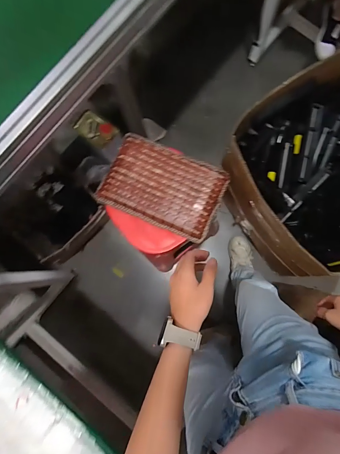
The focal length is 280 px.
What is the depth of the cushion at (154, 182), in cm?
83.3
